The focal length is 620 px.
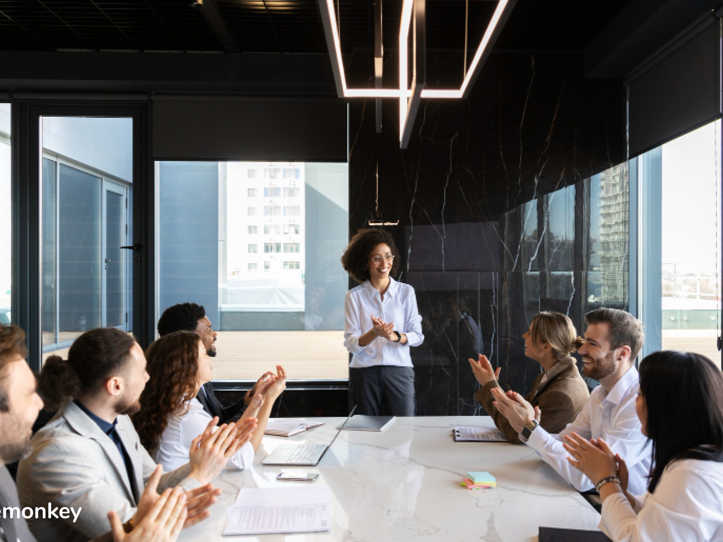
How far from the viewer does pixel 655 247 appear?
415cm

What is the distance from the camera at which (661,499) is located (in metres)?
1.36

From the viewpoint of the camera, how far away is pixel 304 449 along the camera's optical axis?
7.88 feet

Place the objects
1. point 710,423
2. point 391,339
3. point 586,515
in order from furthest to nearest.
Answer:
point 391,339 → point 586,515 → point 710,423

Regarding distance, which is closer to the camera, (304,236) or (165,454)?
(165,454)

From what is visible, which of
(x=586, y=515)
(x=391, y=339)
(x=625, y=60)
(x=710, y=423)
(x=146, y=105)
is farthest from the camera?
(x=146, y=105)

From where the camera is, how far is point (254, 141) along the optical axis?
16.0ft

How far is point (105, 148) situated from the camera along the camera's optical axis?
5.00 meters

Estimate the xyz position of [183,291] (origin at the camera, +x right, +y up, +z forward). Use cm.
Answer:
(-141, -16, 500)

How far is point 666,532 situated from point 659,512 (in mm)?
43

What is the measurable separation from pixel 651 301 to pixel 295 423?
2744 mm

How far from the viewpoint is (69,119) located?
5.01 m

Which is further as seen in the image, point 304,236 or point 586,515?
point 304,236

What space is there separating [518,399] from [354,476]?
687mm

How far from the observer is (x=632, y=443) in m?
2.02

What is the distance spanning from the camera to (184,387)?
87.8 inches

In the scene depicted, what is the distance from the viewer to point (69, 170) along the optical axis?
199 inches

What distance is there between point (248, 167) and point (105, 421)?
3389 mm

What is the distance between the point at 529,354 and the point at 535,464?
25.8 inches

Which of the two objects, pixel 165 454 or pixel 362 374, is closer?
pixel 165 454

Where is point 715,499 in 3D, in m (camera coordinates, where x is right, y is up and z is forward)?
(0.77, -0.50, 1.29)

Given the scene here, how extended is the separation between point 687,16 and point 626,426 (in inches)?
103

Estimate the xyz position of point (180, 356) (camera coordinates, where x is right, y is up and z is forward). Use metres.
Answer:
(-0.64, -0.31, 2.23)
